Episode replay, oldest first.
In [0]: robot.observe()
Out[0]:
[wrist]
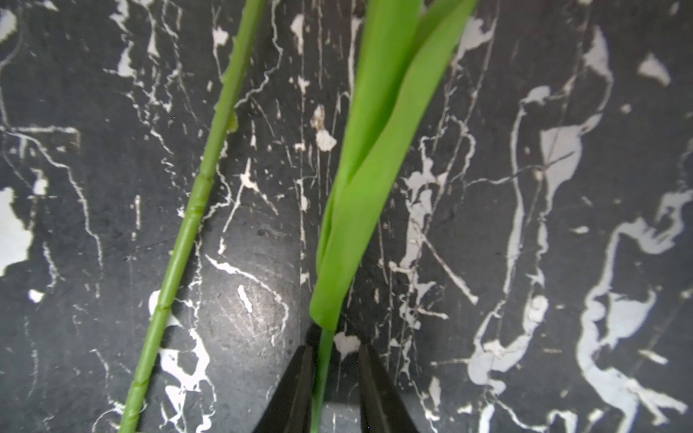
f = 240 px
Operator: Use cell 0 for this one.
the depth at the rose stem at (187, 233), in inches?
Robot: 3.2 inches.
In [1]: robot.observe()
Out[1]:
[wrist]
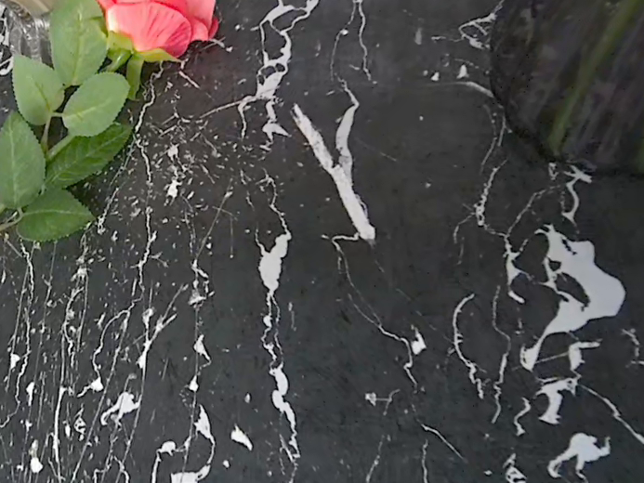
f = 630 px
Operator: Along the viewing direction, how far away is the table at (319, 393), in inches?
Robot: 11.8 inches.
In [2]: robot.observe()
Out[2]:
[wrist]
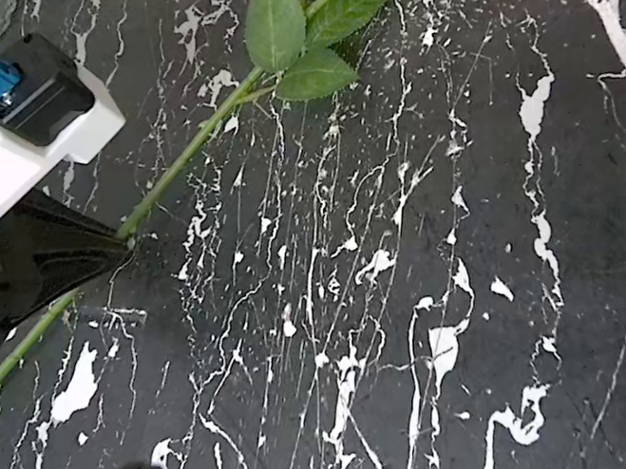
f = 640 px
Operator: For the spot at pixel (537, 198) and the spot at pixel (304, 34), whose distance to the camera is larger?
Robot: The spot at pixel (304, 34).
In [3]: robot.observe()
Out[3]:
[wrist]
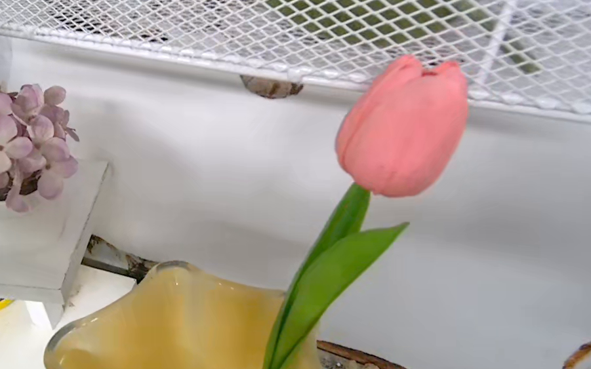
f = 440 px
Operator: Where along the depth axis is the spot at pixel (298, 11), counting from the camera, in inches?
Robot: 7.6 inches.
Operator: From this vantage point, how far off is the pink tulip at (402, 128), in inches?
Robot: 5.9 inches.
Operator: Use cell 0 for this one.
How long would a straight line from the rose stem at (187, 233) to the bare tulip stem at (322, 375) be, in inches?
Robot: 2.6 inches.
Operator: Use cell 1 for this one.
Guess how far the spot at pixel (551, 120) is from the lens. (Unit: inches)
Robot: 11.7 inches.
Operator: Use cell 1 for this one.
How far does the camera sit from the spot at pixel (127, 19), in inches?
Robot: 13.0 inches.
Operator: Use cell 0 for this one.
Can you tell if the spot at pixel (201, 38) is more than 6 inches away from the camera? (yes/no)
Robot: No.
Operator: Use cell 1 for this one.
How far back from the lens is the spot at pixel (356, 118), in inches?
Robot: 13.4 inches.
